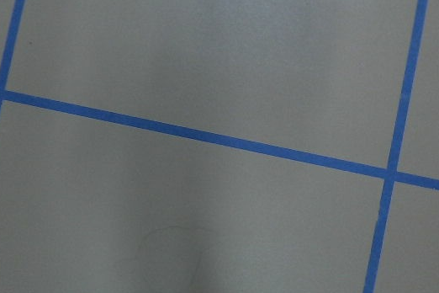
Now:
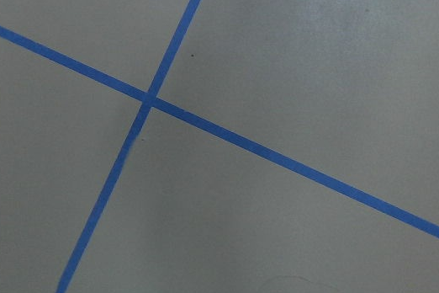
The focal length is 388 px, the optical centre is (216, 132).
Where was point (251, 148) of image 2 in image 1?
[104, 117]
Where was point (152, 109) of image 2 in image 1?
[4, 101]
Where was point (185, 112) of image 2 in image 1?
[35, 97]
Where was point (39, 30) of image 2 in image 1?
out of view
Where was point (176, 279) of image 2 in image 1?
[62, 257]
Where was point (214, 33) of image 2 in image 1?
[46, 17]
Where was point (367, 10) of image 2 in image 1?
out of view
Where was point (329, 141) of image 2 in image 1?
[175, 94]
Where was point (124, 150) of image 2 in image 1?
out of view
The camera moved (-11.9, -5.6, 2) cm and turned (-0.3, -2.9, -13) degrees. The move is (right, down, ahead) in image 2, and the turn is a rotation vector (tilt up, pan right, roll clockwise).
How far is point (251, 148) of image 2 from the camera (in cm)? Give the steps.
In image 1: (104, 117)
Lens distortion: small
With the camera's turn undone = (104, 117) rotated by (0.3, 2.9, 13) degrees = (131, 93)
Disparity in x = 131 - 251 = -120 px
Pixels from centre = 131 - 216 = -85 px
Depth = (focal length * move right - pixels from centre * move ahead) / disparity = (388 * (-11.9) - (-85) * 2) / (-120) = (-4617.2 - (-170)) / (-120) = -4447.2 / (-120) = 37.1 cm
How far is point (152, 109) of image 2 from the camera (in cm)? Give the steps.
In image 1: (4, 101)
Lens distortion: small
With the camera's turn undone = (4, 101) rotated by (0.3, 2.9, 13) degrees = (41, 56)
Disparity in x = 41 - 152 = -111 px
Pixels from centre = 41 - 216 = -175 px
Depth = (focal length * move right - pixels from centre * move ahead) / disparity = (388 * (-11.9) - (-175) * 2) / (-111) = (-4617.2 - (-350)) / (-111) = -4267.2 / (-111) = 38.4 cm
